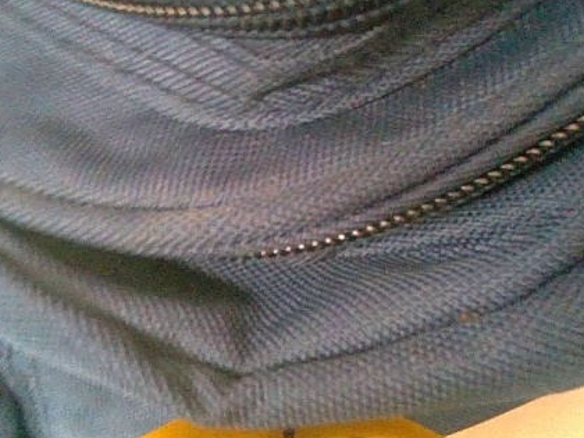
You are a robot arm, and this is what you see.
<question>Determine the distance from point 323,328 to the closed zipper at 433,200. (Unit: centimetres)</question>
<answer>2.4 cm</answer>
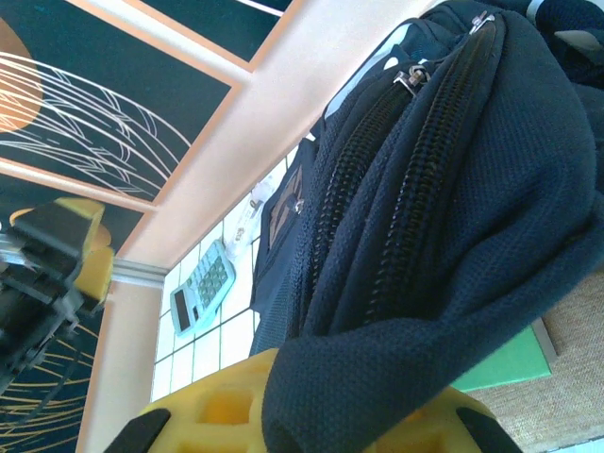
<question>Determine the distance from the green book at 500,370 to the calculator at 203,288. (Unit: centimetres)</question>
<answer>48.2 cm</answer>
